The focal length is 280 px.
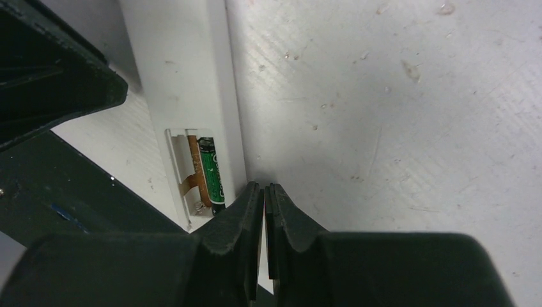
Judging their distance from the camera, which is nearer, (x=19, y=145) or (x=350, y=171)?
(x=350, y=171)

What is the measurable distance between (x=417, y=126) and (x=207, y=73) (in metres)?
0.09

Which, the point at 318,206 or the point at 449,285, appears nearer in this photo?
the point at 449,285

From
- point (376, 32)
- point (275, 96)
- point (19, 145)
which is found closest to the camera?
point (376, 32)

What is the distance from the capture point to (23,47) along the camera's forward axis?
8.5 centimetres

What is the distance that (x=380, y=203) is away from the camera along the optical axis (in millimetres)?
141

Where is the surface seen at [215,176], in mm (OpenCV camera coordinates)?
(-26, 11, 136)

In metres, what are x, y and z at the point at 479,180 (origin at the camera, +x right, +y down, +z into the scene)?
(0.096, 0.013, 0.125)

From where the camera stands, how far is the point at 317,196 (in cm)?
14.8

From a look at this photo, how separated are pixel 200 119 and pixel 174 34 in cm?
3.5

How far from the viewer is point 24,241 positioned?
228 millimetres

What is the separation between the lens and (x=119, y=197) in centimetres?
18.2

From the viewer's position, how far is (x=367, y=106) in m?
0.12

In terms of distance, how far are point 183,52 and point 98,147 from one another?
98 mm

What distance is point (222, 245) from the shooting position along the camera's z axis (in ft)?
0.23

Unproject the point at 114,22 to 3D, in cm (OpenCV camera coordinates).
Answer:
(-7.2, -6.1, 12.8)

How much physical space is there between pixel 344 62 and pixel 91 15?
0.391ft

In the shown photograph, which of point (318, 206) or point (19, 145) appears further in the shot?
point (19, 145)

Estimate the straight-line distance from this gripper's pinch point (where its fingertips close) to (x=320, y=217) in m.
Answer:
0.04

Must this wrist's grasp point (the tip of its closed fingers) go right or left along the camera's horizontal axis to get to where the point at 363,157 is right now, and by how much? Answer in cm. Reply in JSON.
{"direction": "right", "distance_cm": 4.8}

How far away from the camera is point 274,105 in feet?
0.43

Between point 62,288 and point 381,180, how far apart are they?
0.13m

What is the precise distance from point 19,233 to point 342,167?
262mm

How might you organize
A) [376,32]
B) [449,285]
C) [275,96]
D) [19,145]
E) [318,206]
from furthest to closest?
[19,145]
[318,206]
[275,96]
[376,32]
[449,285]

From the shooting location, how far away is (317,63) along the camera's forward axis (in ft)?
0.38

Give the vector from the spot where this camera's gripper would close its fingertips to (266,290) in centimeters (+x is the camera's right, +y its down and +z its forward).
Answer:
(0.1, 7.8, 4.4)

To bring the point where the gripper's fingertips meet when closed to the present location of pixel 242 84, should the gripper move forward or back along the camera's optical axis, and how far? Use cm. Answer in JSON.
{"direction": "back", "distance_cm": 2.1}
